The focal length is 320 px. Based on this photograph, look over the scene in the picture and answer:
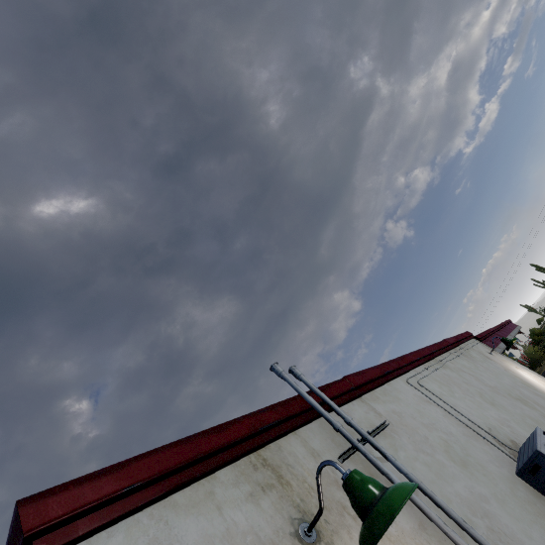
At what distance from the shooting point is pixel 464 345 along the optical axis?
26.6 ft

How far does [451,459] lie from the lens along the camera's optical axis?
3099 mm

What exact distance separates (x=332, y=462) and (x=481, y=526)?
5.79 ft

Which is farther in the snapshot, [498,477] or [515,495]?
[498,477]

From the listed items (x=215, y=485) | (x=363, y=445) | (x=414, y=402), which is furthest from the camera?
(x=414, y=402)

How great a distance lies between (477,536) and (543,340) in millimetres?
60059

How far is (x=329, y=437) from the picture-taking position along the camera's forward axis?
2.70m

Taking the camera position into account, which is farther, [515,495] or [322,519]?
[515,495]

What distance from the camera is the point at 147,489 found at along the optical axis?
5.48 ft

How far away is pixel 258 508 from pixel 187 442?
1.93 ft

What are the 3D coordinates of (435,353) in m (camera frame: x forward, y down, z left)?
(6.18, 1.65, -3.28)

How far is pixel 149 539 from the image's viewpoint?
59.2 inches

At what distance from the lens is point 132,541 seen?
1.47 metres

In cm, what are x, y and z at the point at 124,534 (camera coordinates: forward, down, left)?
(149, 127, 71)

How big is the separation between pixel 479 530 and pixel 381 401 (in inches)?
55.9

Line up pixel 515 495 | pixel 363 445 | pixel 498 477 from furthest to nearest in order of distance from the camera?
pixel 498 477 > pixel 515 495 > pixel 363 445

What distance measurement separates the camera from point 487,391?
17.8 ft

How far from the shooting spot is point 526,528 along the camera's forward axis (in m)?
2.57

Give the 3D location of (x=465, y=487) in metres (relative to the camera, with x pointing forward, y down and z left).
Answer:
(2.78, 1.99, -1.78)

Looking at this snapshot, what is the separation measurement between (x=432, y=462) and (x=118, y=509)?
2787 millimetres

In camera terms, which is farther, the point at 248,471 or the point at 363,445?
the point at 363,445

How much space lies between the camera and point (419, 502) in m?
2.22

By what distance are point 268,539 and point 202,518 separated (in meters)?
0.39
